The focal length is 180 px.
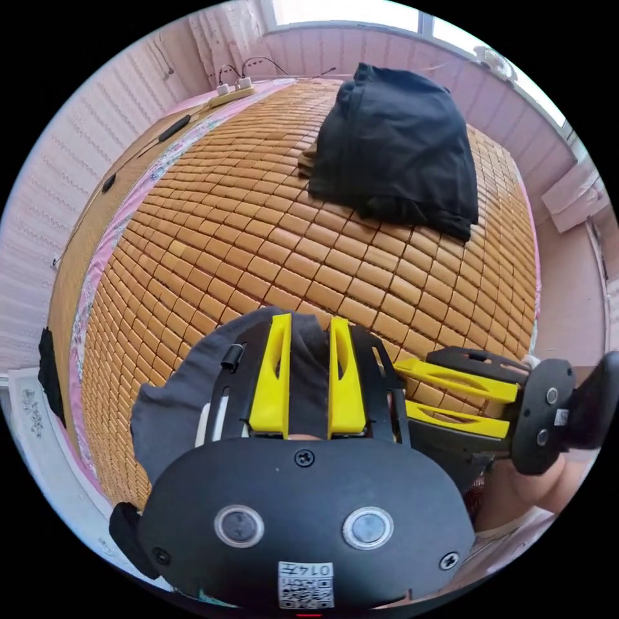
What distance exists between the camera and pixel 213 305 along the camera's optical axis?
0.200 metres

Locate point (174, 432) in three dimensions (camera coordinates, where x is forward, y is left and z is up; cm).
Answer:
(17.0, 18.8, -15.8)

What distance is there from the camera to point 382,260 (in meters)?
0.195

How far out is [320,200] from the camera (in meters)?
0.217

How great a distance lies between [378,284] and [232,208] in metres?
0.230

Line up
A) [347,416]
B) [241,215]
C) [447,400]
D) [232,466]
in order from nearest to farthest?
[232,466] → [347,416] → [447,400] → [241,215]

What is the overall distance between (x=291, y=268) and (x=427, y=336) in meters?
0.171

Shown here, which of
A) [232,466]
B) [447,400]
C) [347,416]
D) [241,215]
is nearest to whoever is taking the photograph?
[232,466]

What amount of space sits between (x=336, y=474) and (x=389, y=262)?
0.669 ft

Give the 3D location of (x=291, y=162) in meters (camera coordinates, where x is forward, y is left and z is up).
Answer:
(0.236, 0.036, 0.252)

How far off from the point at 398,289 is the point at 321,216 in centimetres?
13.0

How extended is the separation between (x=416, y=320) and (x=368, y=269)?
0.255 feet

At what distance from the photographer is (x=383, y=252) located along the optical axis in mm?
197

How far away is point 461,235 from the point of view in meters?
0.189

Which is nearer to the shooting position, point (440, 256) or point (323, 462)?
point (323, 462)

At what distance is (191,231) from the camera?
0.736ft

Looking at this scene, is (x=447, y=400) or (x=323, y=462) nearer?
(x=323, y=462)

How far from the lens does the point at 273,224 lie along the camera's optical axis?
215 millimetres

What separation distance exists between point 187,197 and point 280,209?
20.3 cm

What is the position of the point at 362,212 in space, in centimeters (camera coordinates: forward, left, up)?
(20.8, -6.3, 13.3)

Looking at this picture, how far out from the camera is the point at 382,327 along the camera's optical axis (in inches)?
7.23

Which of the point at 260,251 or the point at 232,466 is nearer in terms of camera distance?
the point at 232,466

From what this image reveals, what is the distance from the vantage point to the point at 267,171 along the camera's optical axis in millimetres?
237
